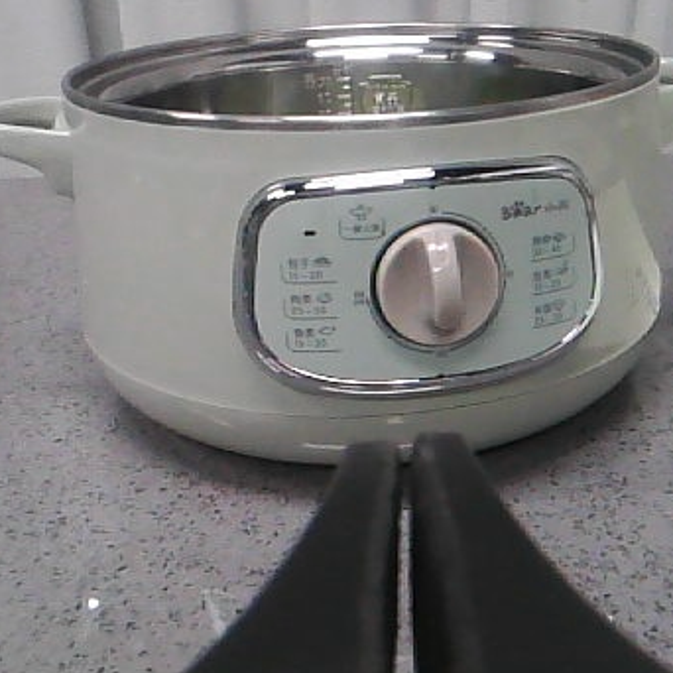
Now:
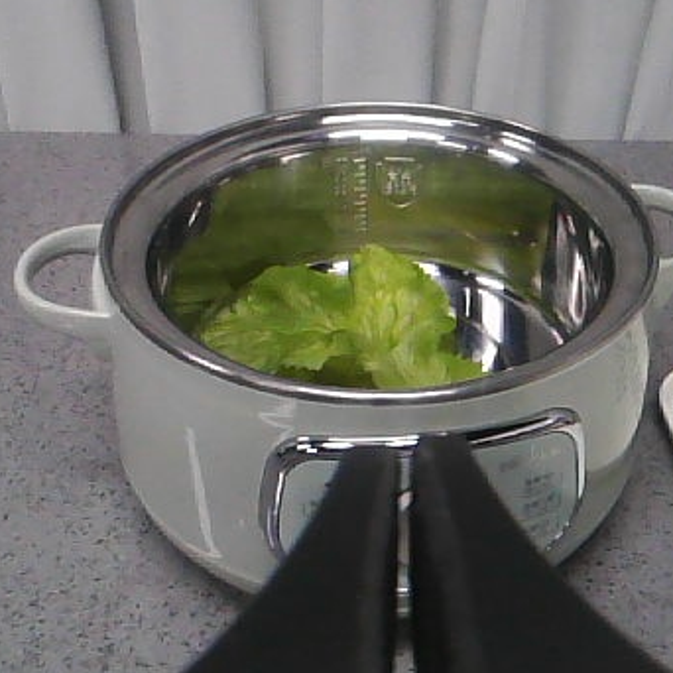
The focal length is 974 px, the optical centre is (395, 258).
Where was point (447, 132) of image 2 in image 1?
[428, 46]
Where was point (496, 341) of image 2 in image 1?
hidden
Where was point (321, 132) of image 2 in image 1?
[305, 52]
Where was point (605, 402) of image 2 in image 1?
[610, 180]
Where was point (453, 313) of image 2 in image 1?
hidden
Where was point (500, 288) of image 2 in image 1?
hidden
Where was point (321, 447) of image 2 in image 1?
[301, 189]
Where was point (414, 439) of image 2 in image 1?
[402, 175]
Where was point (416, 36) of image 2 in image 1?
hidden
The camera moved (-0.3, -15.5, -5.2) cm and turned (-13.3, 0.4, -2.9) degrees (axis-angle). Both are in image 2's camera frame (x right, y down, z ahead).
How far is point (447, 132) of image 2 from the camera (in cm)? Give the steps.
Match in image 1: (428, 46)
Lens distortion: small
With the camera's turn undone = (428, 46) rotated by (13.3, -0.4, 2.9) degrees = (441, -206)
Disparity in y = -206 - 132 = -338 px
Pixels from centre = -206 - 258 = -464 px
Depth = (focal length · move down - pixels from centre · move ahead) / disparity = (974 · (-15.5) - (-464) · (-5.2)) / (-338) = (-15097 - 2412.8) / (-338) = -17509.8 / (-338) = 51.8 cm
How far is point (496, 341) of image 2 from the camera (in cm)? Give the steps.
Match in image 1: hidden, so can't triangulate
Estimated depth ≈ 49.7 cm
